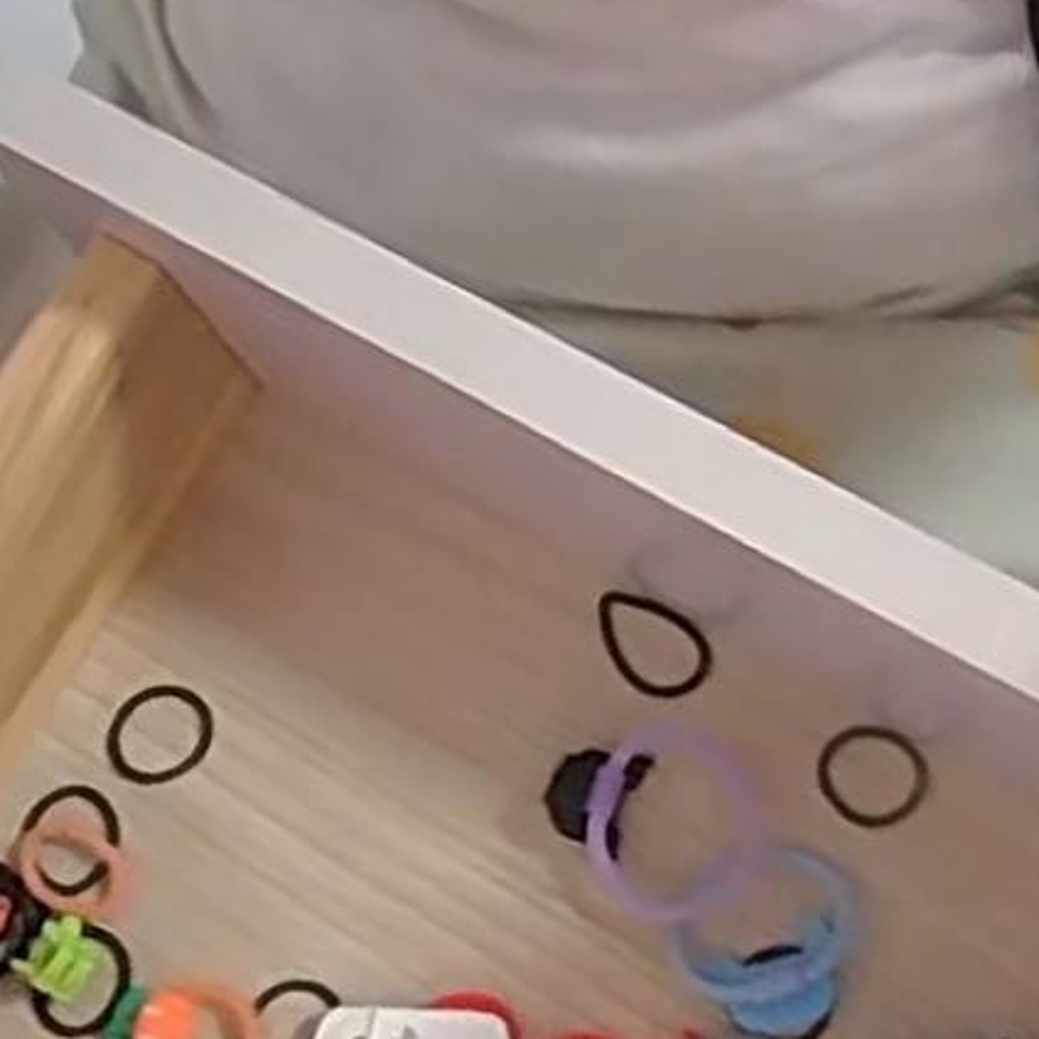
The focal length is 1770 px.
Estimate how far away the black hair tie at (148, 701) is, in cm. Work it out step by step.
Edge pixels: (104, 735), (215, 735)
Real span ≈ 2.2 cm
Span in the image = 215 - 104 = 111 px
Depth = focal length × real span / span in the image = 1770 × 2.2 / 111 = 35.1 cm
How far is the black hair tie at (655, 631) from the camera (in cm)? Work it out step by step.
Edge pixels: (601, 645), (711, 645)
Real span ≈ 2.2 cm
Span in the image = 711 - 601 = 110 px
Depth = focal length × real span / span in the image = 1770 × 2.2 / 110 = 35.4 cm
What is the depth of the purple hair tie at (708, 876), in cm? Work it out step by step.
Edge pixels: (611, 748), (729, 896)
Real span ≈ 3.7 cm
Span in the image = √((729 - 611)² + (896 - 748)²) = 189 px
Depth = focal length × real span / span in the image = 1770 × 3.7 / 189 = 34.7 cm
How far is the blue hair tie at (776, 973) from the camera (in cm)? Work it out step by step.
Edge pixels: (710, 1003), (850, 884)
Real span ≈ 3.5 cm
Span in the image = √((850 - 710)² + (1003 - 884)²) = 184 px
Depth = focal length × real span / span in the image = 1770 × 3.5 / 184 = 33.7 cm
